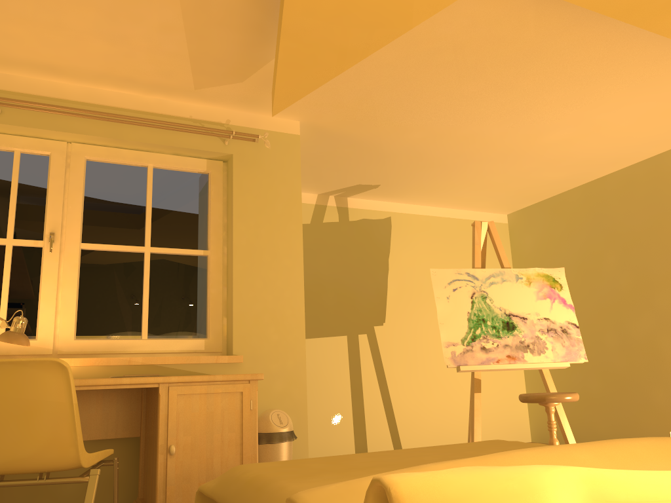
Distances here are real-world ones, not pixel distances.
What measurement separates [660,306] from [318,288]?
284 cm

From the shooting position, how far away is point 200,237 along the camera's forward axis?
3.63 metres

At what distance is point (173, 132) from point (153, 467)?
1.93m

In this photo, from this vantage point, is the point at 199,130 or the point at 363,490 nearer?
the point at 363,490

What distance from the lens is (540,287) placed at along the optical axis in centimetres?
427

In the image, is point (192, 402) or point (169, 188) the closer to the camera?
point (192, 402)

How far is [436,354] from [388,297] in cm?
74

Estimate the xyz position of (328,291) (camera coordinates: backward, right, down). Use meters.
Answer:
(-5.30, -0.06, 0.36)

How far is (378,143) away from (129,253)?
1.97 meters

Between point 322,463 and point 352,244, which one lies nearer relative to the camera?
point 322,463

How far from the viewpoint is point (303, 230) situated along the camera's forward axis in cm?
533

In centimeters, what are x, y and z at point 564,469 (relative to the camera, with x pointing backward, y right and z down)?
(-98, 39, 37)

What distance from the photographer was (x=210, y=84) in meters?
3.42

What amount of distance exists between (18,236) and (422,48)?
2.44 meters

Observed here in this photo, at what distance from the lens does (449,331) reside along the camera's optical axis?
4.00m

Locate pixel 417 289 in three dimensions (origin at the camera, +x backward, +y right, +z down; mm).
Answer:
(-5716, 809, 371)

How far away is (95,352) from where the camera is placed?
10.5 ft

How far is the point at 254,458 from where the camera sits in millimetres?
2656

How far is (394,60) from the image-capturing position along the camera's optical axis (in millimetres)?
3234

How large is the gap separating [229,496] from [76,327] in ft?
6.51

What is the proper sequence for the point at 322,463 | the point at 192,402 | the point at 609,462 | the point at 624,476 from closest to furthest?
the point at 624,476
the point at 609,462
the point at 322,463
the point at 192,402

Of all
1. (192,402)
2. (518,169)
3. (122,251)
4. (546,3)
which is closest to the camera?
(192,402)

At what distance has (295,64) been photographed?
2.77 metres
